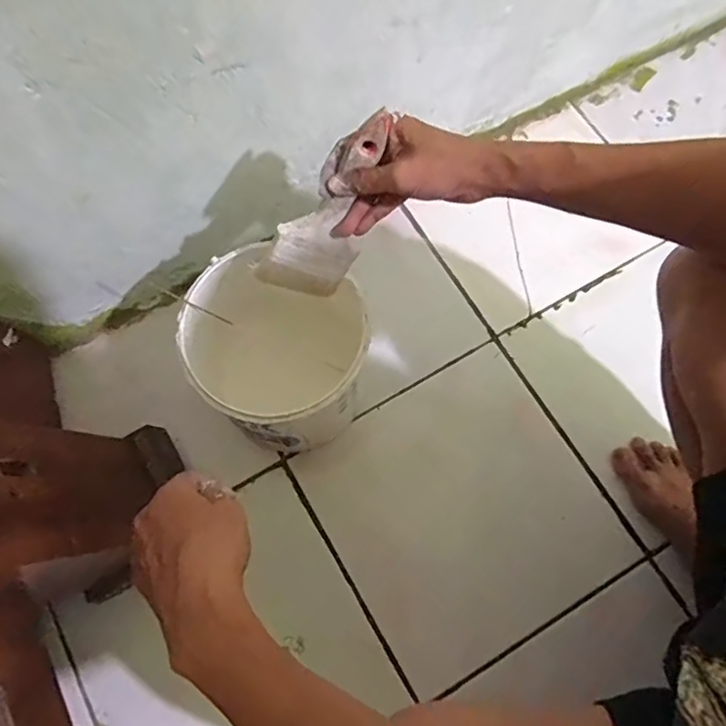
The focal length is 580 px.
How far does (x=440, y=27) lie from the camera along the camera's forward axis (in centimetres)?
59.6

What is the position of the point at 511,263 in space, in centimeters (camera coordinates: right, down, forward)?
(19.6, -13.2, 77.6)

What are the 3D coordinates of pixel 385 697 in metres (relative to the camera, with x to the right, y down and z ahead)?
(0.023, 0.356, 0.619)

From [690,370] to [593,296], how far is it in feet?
1.122

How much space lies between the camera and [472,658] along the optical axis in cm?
63.5

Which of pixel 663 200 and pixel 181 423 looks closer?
pixel 663 200

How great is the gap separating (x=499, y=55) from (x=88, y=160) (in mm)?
491

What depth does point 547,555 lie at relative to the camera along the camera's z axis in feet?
2.230

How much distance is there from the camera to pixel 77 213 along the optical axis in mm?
562

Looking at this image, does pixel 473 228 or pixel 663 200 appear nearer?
pixel 663 200

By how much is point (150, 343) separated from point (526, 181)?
52.8 centimetres

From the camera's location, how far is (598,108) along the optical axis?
0.859 m

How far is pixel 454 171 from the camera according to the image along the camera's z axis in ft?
1.368

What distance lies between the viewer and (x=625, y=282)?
761 millimetres

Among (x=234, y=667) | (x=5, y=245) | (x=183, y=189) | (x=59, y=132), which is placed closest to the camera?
(x=234, y=667)

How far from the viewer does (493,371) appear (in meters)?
0.716

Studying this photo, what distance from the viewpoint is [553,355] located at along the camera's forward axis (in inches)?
28.93

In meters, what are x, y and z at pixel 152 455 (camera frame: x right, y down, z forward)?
(-0.226, 0.100, 0.616)

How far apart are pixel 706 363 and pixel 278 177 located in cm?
47.7

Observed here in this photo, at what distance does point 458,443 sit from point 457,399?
2.11 inches

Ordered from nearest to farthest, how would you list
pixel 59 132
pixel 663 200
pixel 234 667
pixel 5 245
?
pixel 234 667 < pixel 663 200 < pixel 59 132 < pixel 5 245

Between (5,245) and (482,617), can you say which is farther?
(482,617)

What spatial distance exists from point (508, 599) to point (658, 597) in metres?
0.161
